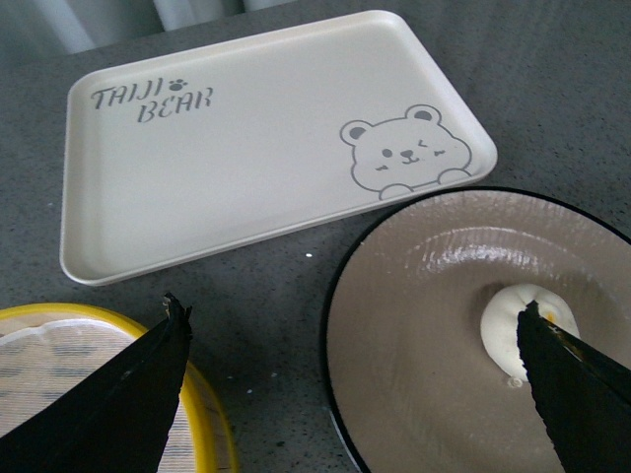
In terms of distance from the camera, does the spot at pixel <525, 164> exceed the spot at pixel <57, 374>? -> Yes
Estimate how far from the lens the spot at pixel <524, 230> is. A rough figure will do. -> Around 267 mm
How far away does the spot at pixel <455, 139> sit from the point where this was shot? A rough figure will do. -> Around 362 mm
